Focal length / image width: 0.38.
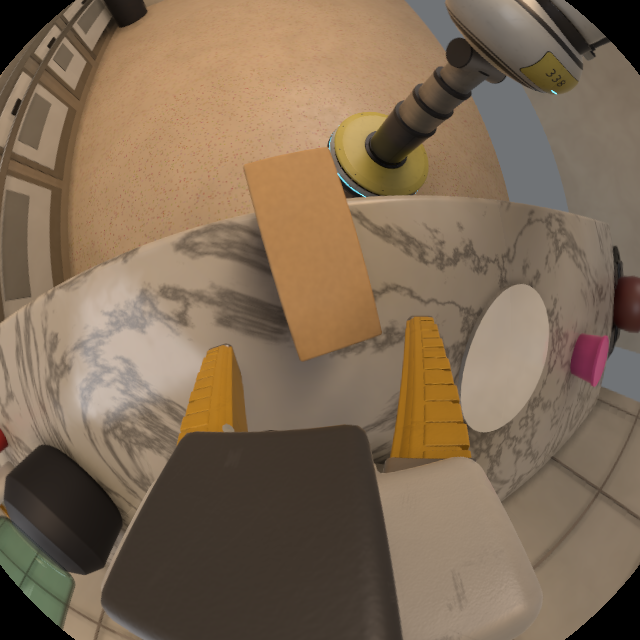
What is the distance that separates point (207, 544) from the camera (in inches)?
0.61

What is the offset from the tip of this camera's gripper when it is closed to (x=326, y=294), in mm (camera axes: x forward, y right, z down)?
(-24, 4, -35)

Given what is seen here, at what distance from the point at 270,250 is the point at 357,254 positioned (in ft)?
0.171

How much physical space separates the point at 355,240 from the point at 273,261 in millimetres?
51

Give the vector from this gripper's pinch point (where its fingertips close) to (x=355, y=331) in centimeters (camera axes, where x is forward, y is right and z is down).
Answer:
(-1.7, 2.2, -1.3)

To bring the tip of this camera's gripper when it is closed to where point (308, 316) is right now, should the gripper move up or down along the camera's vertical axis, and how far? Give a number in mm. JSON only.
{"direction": "up", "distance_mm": 22}

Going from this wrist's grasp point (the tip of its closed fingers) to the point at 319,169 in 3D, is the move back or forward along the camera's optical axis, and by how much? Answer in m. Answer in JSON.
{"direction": "back", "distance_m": 0.037}

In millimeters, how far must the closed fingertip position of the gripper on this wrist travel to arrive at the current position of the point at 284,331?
85

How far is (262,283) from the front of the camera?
0.765 feet

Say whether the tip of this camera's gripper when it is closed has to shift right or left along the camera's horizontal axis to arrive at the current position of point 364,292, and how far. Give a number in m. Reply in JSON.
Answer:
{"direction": "right", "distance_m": 0.028}

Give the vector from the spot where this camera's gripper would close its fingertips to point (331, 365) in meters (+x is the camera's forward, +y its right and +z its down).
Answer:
(0.091, 0.012, 0.029)

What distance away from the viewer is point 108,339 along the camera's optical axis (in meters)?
0.209

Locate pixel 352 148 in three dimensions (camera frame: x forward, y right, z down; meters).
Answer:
(0.806, 0.131, -0.692)

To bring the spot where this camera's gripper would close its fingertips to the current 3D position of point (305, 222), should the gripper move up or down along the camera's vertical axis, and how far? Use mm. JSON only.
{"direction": "up", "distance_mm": 77}

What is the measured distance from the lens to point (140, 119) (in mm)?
795

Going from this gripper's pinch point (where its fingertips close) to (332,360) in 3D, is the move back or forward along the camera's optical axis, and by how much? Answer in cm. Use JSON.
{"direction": "forward", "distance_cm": 9.0}

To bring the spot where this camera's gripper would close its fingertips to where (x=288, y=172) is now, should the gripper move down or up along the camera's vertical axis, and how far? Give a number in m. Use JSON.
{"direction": "up", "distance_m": 0.109}

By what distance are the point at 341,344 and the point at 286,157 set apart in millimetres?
123

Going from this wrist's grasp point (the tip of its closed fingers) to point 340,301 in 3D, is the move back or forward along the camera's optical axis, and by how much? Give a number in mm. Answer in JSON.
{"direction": "back", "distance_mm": 22}

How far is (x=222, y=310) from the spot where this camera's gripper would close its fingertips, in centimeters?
12.0
